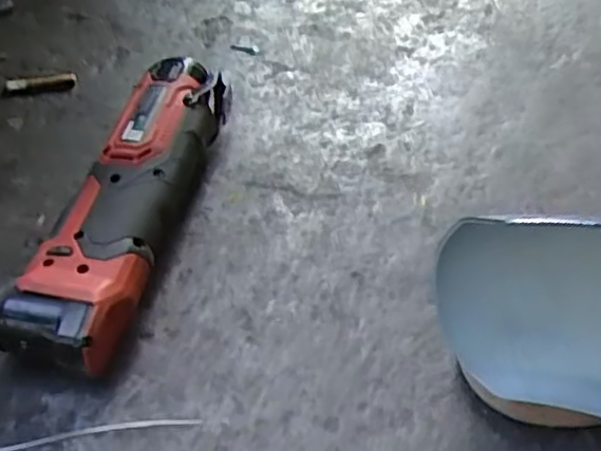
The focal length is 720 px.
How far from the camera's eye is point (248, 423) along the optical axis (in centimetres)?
39.1

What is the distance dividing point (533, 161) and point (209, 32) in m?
0.287

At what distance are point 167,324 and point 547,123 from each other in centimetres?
32.7

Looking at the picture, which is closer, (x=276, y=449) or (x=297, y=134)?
(x=276, y=449)

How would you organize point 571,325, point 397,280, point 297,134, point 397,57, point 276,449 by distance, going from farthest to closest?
point 397,57, point 297,134, point 397,280, point 276,449, point 571,325

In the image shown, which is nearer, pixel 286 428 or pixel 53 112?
pixel 286 428

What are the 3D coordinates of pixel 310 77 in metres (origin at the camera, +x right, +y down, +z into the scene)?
(0.008, -0.117, 0.567)

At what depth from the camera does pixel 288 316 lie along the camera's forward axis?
1.418 ft

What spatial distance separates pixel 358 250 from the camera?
46.3 cm

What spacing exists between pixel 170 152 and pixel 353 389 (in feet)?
0.603

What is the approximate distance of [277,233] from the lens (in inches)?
18.48

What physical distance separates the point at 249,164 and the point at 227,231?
0.199 ft

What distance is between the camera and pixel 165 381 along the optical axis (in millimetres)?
404

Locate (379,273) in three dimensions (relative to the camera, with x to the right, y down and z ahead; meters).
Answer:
(0.050, 0.030, 0.453)

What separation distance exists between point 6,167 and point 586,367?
1.275 feet

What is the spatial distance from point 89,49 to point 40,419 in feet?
1.018

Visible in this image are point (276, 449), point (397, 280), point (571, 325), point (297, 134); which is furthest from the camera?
point (297, 134)

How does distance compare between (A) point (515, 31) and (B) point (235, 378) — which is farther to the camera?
(A) point (515, 31)

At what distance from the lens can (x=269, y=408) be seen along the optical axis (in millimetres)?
396

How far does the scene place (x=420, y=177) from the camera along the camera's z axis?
501 millimetres

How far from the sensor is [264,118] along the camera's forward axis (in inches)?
21.12

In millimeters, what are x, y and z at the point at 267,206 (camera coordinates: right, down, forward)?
(-22, -13, 483)

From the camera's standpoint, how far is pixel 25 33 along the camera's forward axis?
1.944 feet
